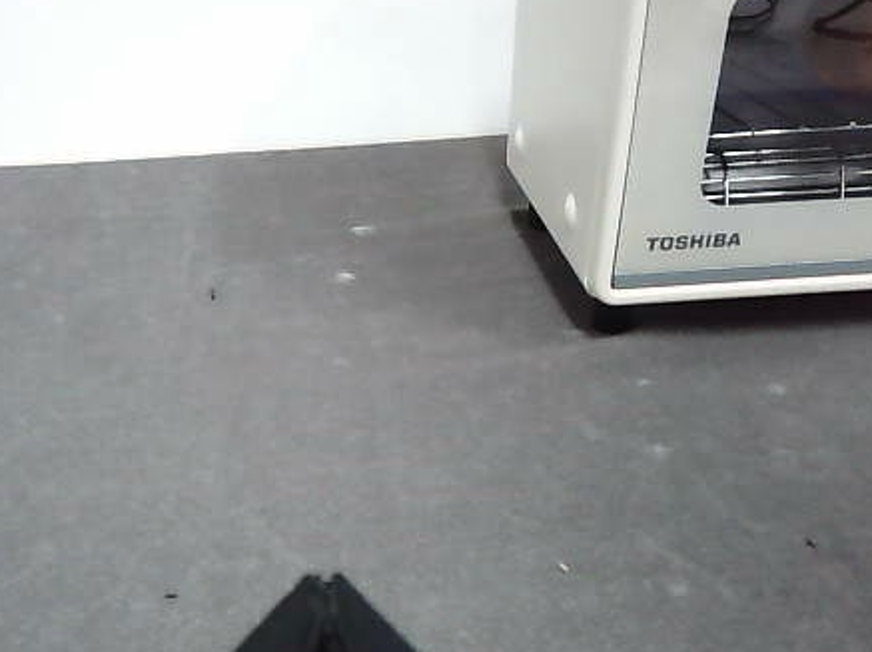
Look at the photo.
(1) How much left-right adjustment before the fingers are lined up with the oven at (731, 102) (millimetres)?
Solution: The off-center distance of the oven at (731, 102) from the gripper centerline is 163 mm to the right.
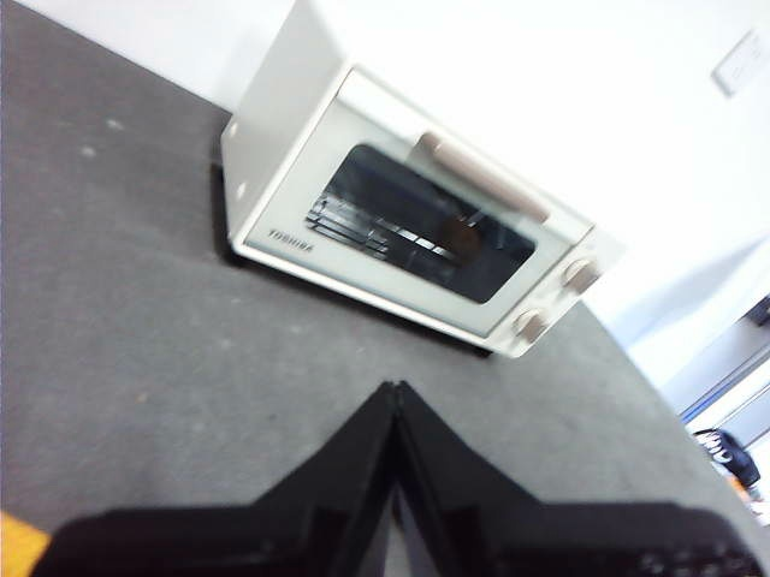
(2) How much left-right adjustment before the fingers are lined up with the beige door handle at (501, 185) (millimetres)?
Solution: The off-center distance of the beige door handle at (501, 185) from the gripper centerline is 84 mm to the right.
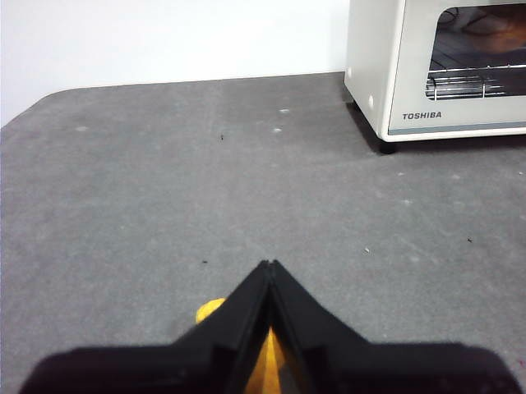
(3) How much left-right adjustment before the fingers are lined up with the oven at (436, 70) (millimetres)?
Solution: The off-center distance of the oven at (436, 70) from the gripper centerline is 163 mm to the right.
